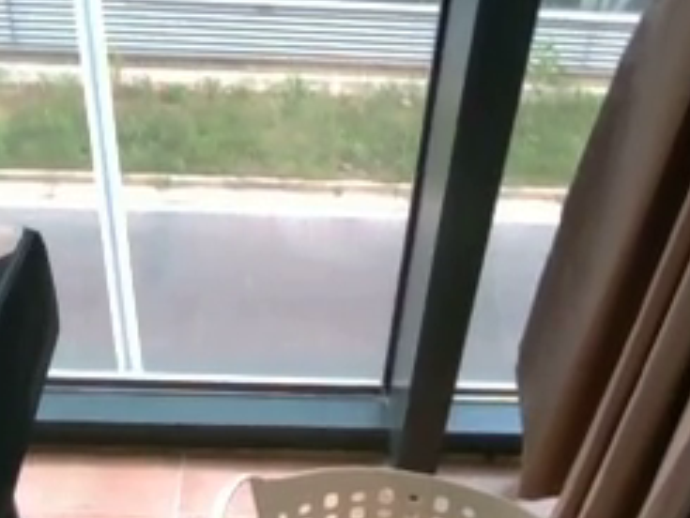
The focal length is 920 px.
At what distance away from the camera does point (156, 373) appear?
59.61 inches

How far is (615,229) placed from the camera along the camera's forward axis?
1.01 metres

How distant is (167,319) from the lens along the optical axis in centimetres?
146.0

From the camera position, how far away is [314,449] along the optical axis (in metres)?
1.51

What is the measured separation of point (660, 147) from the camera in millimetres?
937

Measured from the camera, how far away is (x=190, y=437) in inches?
57.86

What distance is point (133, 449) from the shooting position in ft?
4.78

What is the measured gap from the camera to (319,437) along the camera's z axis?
150.7 centimetres

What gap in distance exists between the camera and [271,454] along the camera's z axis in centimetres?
148.9
